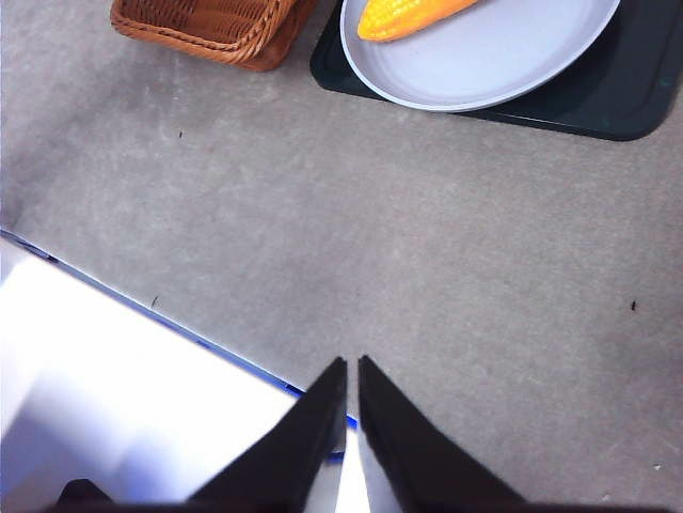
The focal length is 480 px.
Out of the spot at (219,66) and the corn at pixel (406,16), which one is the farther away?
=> the spot at (219,66)
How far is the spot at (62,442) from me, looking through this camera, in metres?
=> approx. 0.384m
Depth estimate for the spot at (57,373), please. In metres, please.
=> approx. 0.409m
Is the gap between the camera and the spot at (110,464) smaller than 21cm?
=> no
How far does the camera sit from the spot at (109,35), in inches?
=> approx. 21.1in
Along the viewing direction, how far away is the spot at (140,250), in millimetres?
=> approx. 420mm
